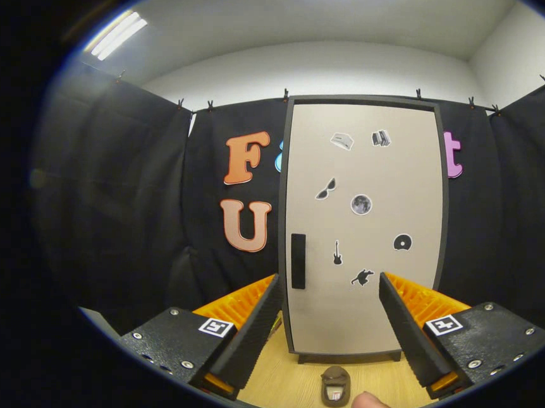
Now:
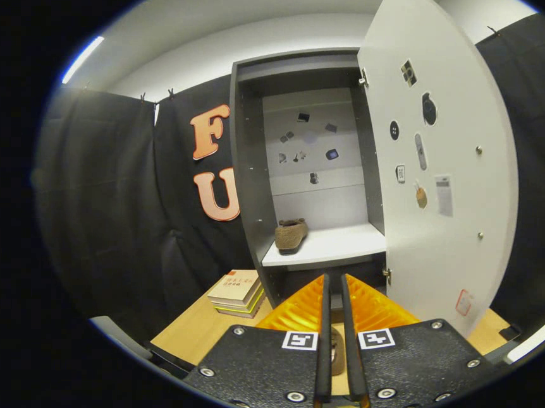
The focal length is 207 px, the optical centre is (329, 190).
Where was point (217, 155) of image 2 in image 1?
[250, 184]
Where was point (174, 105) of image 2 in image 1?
[211, 120]
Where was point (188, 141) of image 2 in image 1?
[221, 162]
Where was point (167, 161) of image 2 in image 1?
[197, 174]
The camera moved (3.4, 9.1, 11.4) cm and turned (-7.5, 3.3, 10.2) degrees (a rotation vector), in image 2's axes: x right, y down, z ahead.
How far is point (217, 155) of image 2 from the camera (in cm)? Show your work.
Match in image 1: (250, 184)
Lens distortion: too large to triangulate
Estimated depth ≈ 92.1 cm
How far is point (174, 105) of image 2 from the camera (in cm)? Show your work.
Match in image 1: (211, 120)
Lens distortion: too large to triangulate
Estimated depth ≈ 93.3 cm
